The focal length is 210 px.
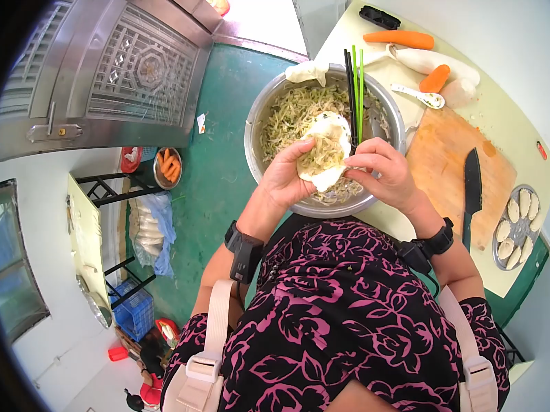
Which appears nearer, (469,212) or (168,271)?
(469,212)

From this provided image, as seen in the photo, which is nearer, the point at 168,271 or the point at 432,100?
the point at 432,100

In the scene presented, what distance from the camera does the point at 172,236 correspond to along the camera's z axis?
153.3cm

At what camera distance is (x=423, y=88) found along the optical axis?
0.366 meters

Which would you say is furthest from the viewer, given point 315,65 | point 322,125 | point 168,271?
point 168,271

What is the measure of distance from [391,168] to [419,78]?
0.410 meters

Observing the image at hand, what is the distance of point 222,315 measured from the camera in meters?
0.216

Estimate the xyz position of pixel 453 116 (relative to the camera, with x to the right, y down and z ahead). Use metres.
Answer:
(0.439, -0.233, 0.357)

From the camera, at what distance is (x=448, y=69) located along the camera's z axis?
0.258 m

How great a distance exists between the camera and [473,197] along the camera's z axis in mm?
371

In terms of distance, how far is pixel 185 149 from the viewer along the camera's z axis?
4.517ft

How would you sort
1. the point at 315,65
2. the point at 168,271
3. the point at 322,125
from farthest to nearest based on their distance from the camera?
the point at 168,271
the point at 315,65
the point at 322,125

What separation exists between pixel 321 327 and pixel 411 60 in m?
0.556

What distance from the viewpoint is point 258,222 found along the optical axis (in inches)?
12.09

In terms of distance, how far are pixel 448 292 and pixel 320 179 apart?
0.244 meters

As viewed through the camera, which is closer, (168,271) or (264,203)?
(264,203)

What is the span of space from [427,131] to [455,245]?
0.303 metres

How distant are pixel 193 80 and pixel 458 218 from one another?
1564 millimetres

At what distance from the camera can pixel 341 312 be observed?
0.174 m

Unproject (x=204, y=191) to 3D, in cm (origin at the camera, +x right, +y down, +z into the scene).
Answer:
(-48.7, -9.9, 141.3)

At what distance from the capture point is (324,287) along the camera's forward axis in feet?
0.642

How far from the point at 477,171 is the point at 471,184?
43 mm

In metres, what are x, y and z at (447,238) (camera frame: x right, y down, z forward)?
(0.256, 0.049, 0.238)
